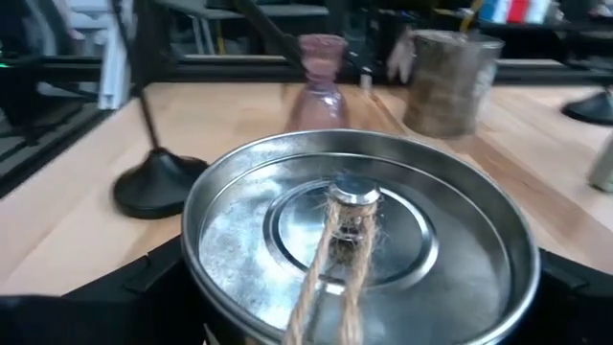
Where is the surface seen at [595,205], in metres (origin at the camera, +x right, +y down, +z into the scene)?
(0.216, 0.025, 0.235)

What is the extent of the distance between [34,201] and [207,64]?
33.7cm

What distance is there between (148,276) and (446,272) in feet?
0.232

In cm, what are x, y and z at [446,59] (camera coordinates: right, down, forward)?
(12.5, -10.5, 28.7)

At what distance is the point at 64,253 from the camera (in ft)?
0.591

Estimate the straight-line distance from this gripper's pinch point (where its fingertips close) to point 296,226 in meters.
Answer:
0.024

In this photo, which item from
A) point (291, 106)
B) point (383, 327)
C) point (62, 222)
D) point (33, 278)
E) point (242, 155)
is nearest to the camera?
point (383, 327)

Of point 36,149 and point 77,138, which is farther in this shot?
point 77,138

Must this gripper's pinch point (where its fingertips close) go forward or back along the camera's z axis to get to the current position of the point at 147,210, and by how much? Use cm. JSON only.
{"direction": "forward", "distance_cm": 9.9}

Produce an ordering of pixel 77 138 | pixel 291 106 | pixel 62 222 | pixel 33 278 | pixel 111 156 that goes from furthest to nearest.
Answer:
pixel 291 106 → pixel 77 138 → pixel 111 156 → pixel 62 222 → pixel 33 278

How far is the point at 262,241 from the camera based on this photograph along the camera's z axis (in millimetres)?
86

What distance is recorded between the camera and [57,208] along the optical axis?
21.6cm

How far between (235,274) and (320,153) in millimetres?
63

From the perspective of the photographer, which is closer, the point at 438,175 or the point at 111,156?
the point at 438,175

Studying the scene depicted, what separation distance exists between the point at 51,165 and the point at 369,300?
1.015ft

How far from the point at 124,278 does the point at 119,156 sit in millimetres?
263

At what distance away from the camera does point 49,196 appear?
22.7 cm

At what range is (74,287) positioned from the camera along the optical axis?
6.30 inches

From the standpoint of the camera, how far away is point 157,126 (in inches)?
13.55

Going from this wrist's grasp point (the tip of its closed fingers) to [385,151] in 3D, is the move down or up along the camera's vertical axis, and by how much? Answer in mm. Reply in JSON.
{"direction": "up", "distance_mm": 27}

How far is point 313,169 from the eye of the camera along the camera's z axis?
0.119 meters

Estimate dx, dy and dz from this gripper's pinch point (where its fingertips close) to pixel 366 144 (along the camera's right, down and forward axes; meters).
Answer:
(0.011, -0.030, 0.015)

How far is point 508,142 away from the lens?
32.8 cm

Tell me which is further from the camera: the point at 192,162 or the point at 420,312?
the point at 192,162

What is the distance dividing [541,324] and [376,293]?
0.034 meters

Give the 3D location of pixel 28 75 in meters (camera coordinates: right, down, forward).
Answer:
(-0.405, -0.139, 0.441)

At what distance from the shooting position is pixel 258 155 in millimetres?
115
